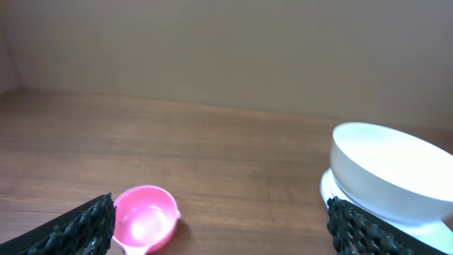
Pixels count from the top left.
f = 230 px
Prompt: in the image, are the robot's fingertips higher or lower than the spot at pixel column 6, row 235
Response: In the image, the robot's fingertips appear higher than the spot at pixel column 6, row 235.

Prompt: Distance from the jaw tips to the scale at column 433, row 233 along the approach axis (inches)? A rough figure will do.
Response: 5 inches ahead.

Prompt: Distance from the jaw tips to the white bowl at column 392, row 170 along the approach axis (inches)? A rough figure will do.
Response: 9 inches ahead.

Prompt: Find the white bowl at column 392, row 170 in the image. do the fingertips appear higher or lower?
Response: In the image, the fingertips appear lower than the white bowl at column 392, row 170.

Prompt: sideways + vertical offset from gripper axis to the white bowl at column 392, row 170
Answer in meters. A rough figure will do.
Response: It's 0.27 meters right and 0.15 meters down in the gripper's frame.

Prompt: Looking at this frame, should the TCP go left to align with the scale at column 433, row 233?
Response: no

